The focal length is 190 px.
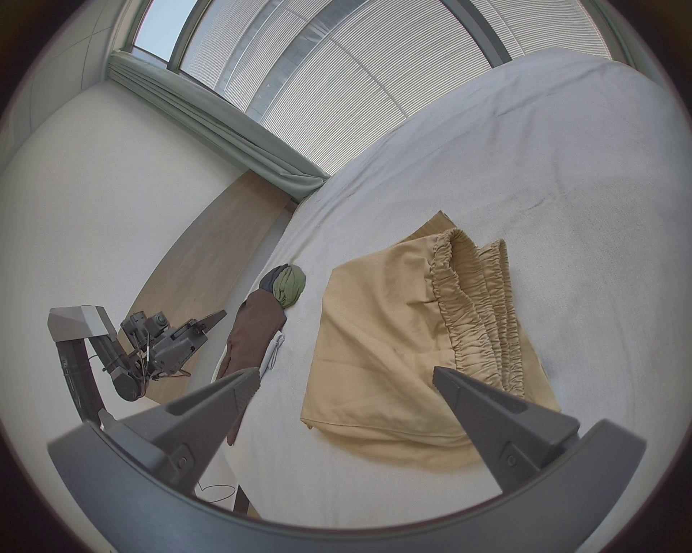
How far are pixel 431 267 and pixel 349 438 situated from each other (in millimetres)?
188

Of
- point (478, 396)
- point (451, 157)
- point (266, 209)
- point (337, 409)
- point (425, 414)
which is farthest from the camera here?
point (266, 209)

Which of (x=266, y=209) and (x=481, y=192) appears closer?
(x=481, y=192)

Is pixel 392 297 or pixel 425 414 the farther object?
pixel 392 297

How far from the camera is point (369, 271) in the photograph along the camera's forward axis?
24.3 cm

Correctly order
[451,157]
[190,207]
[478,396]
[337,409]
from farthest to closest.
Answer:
[190,207]
[451,157]
[337,409]
[478,396]

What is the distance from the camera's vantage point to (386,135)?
0.804 meters

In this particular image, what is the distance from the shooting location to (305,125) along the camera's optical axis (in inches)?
38.30

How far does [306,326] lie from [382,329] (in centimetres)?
20.4

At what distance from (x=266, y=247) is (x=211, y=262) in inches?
13.75

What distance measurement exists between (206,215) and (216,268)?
0.335m

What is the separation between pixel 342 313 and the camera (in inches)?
10.09

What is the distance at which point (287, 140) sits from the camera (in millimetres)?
1060

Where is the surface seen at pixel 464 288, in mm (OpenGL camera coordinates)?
(101, -10, -142)

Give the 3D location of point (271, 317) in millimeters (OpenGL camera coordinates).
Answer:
(-190, -105, -460)

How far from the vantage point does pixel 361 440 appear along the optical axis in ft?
0.466

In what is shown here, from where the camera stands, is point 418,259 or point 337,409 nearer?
point 337,409

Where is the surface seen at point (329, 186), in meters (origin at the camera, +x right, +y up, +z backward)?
(-0.085, 0.498, -0.963)

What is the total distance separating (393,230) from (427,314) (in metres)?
0.191

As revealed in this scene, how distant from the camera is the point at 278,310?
0.468 m

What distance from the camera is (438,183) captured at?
0.942ft

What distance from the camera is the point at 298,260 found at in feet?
1.993

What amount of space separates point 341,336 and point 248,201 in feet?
4.007
